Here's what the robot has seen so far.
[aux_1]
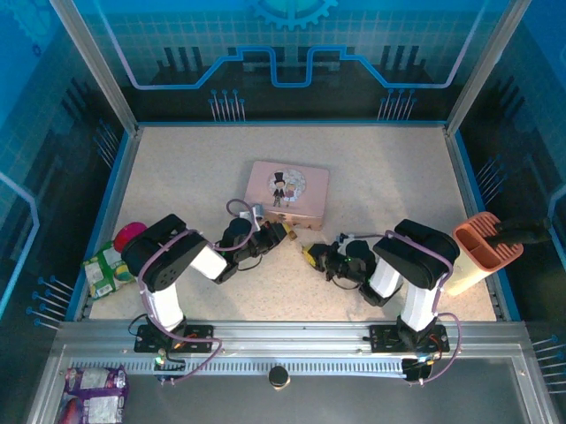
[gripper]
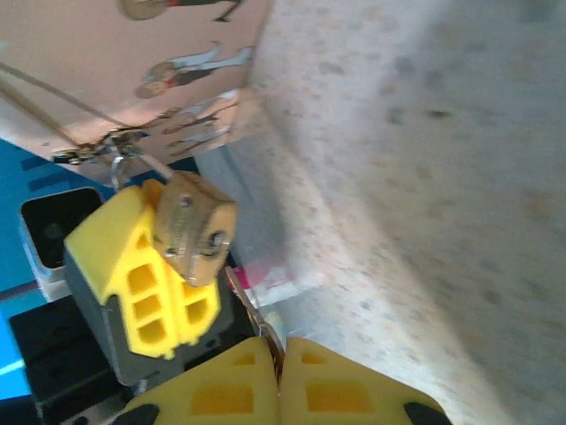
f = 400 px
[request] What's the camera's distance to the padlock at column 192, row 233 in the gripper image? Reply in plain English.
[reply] I'd estimate 0.122 meters.
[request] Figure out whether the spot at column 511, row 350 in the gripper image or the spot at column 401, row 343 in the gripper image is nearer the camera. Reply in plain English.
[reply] It looks like the spot at column 511, row 350 in the gripper image is nearer.
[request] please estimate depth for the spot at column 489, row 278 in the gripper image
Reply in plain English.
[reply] Maybe 0.063 meters.
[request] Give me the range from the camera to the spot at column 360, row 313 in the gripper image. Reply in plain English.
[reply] Somewhere near 0.132 meters.
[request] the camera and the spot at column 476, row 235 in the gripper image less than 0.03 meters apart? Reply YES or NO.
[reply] NO
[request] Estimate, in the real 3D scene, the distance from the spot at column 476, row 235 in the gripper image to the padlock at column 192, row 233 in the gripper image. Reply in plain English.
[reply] 0.083 meters or so.
